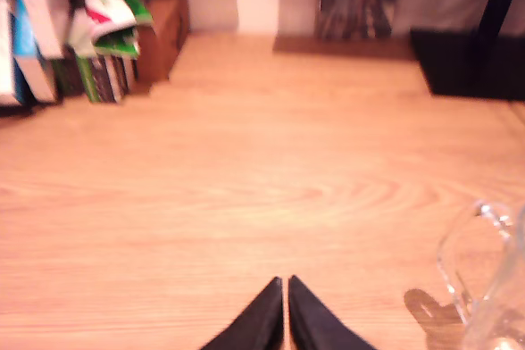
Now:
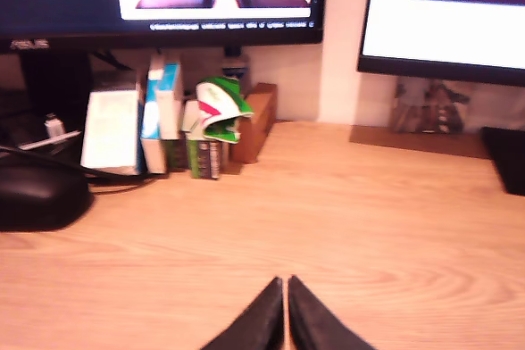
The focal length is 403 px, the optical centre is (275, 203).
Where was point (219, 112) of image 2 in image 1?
[109, 19]
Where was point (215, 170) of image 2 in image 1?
[117, 93]
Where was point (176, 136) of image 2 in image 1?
[61, 53]
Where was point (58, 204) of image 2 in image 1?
out of view
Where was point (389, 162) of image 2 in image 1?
[315, 73]
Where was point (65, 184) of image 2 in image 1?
out of view
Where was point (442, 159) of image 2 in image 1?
[369, 65]
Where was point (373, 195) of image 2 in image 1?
[298, 109]
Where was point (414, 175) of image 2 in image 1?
[341, 84]
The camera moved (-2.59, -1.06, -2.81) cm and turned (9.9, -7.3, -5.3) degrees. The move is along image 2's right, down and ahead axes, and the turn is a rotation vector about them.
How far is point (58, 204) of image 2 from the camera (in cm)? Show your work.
Same point in image 1: out of view, so can't triangulate
Depth by eye ≈ 35.5 cm
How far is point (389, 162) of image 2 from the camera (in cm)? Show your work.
Same point in image 1: (315, 73)
Lens distortion: small
Corrected for the turn = (315, 73) rotated by (-9.9, 7.3, 5.3) degrees = (374, 151)
Shift in x = 374 - 389 = -15 px
Pixels from centre = 374 - 275 = 99 px
Depth = (focal length · move right - pixels from centre · move ahead) / shift = (403 · (-2.59) - 99 · (-2.81)) / (-15) = (-1043.77 - (-278.19)) / (-15) = -765.58 / (-15) = 51.0 cm
